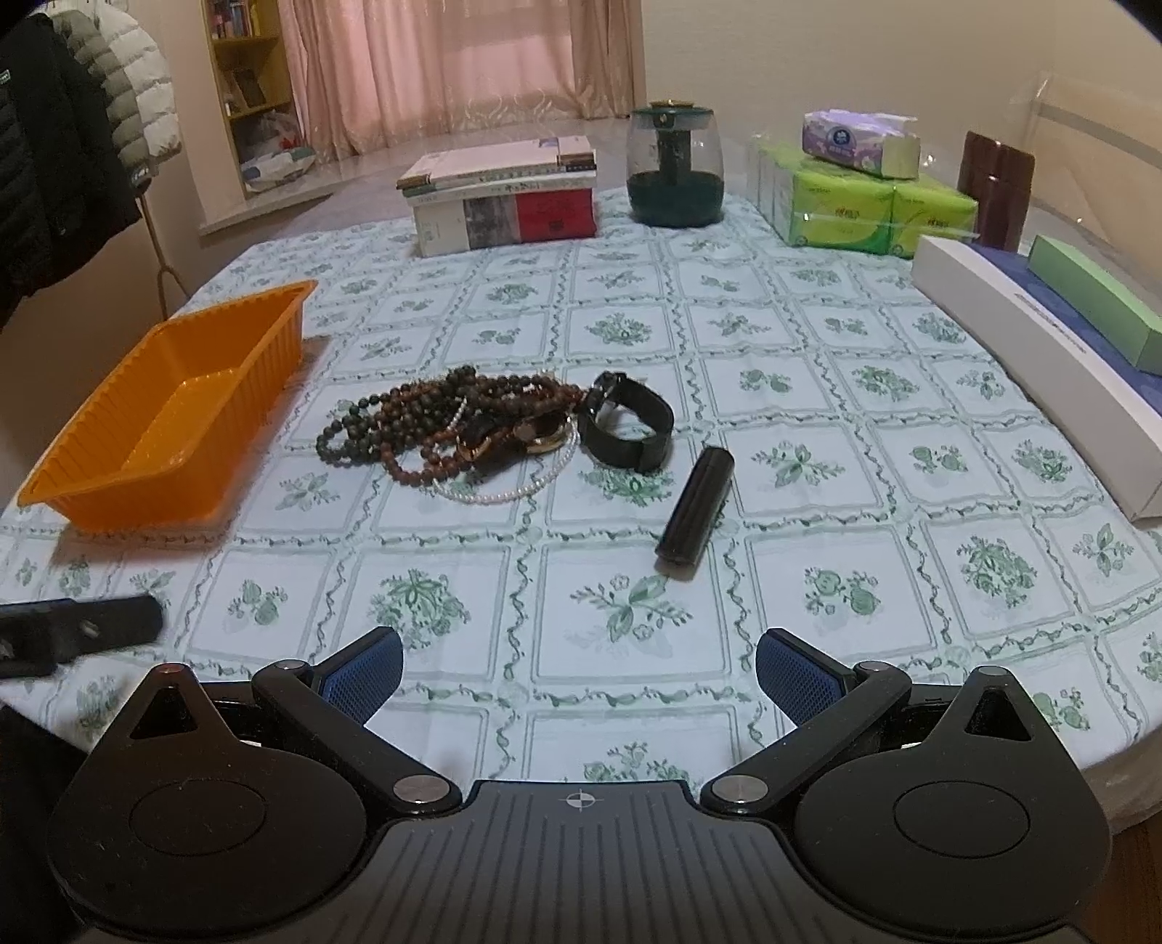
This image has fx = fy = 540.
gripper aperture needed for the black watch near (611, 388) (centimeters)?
5.5 centimeters

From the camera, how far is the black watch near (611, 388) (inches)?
12.2 inches

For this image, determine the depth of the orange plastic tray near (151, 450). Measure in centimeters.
36.5 centimeters

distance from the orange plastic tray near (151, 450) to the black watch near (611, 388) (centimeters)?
40.0 centimeters

